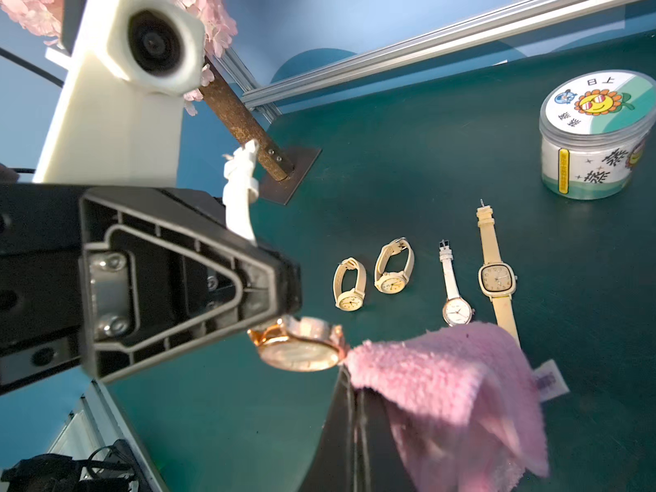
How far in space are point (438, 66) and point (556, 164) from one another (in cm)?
34.4

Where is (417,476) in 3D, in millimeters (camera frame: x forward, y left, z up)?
(81, -26, -62)

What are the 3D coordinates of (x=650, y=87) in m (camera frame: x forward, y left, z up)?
(0.214, -0.287, 0.130)

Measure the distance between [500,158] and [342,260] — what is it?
0.263 meters

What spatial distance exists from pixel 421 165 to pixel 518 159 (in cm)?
13.6

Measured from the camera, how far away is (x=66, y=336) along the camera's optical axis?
111 millimetres

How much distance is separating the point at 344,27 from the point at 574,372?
24.81 inches

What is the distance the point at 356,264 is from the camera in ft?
1.254

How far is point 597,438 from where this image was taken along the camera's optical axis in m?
0.202

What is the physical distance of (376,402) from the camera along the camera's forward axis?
0.083m

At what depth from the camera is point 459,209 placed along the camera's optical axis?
1.177 feet

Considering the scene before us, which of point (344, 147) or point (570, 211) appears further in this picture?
point (344, 147)

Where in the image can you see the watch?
(297,351)

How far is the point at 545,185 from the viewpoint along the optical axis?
0.311 meters

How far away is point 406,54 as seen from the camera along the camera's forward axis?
1.620 feet

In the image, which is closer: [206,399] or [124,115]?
[124,115]

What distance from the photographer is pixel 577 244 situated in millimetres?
266

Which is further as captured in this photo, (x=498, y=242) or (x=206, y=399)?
(x=206, y=399)
